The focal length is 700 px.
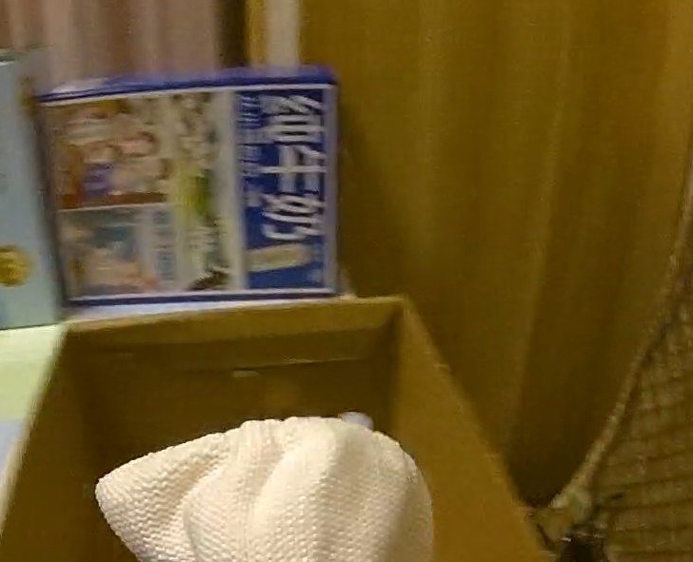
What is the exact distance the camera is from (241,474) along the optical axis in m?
0.125

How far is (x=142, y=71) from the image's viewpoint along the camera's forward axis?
1.494 m

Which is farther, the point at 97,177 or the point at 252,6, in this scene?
the point at 252,6

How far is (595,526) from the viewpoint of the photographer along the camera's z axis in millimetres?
836

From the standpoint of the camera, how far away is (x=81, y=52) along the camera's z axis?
1404 mm

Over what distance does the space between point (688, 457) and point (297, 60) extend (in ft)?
2.015

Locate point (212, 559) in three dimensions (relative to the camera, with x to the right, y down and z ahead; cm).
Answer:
(-2.3, 4.8, 11.6)

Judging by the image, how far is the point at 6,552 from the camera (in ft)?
0.823

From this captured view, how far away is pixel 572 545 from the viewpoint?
747mm

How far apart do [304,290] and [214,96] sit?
0.215 metres

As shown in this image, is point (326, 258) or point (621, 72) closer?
point (326, 258)

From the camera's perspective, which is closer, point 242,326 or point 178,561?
point 178,561

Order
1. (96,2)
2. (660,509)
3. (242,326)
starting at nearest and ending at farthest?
(242,326), (660,509), (96,2)

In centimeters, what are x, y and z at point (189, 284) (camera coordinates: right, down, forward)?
(-15.7, 0.2, 71.3)

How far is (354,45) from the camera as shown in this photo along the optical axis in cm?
72.9

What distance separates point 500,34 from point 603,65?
137 mm

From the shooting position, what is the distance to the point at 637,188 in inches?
34.01

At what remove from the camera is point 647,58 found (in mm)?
791

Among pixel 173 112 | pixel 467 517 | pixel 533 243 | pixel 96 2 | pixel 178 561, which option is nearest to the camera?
pixel 178 561

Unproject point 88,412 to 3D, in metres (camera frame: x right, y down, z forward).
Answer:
(-0.165, 0.081, 0.430)

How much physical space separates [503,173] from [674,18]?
305 millimetres

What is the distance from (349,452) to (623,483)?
822 millimetres

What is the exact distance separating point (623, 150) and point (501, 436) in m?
0.429
